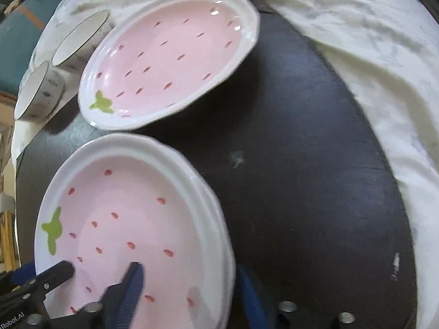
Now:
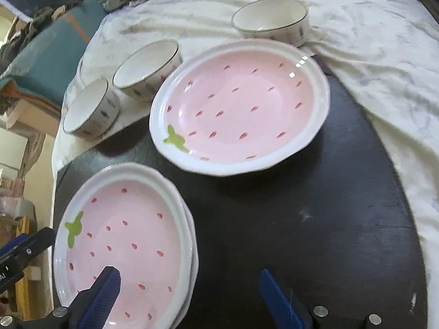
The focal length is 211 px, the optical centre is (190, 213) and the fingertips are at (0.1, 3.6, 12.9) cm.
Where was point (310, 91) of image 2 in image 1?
[240, 27]
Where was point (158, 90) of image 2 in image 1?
[88, 60]
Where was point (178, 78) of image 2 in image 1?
[109, 44]
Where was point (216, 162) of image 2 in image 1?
[136, 116]
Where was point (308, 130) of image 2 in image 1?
[230, 64]
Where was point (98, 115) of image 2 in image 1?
[41, 96]
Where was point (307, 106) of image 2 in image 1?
[236, 43]
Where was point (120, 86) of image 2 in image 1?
[56, 64]
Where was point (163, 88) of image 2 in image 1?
[93, 57]
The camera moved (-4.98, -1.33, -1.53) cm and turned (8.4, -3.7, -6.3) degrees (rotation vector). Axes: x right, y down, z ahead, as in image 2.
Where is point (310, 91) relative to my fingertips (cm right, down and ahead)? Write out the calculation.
In image 1: (240, 27)
Lens distortion: too large to triangulate
Depth ≈ 15.3 cm
Right of the camera ≈ 11.6 cm
Down from the camera ≈ -11.8 cm
From the fingertips = (right, down, depth) − fingertips = (11.6, -11.8, 15.3) − (0.1, 3.6, 12.9) = (11.5, -15.4, 2.4) cm
Between the fingers? no
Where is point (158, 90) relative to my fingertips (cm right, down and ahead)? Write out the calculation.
In image 1: (88, 60)
Lens distortion: too large to triangulate
Depth ≈ 24.7 cm
Right of the camera ≈ -4.3 cm
Down from the camera ≈ -16.5 cm
From the fingertips = (right, down, depth) − fingertips = (-4.3, -16.5, 24.7) − (0.1, 3.6, 12.9) = (-4.4, -20.1, 11.8) cm
Between the fingers? no
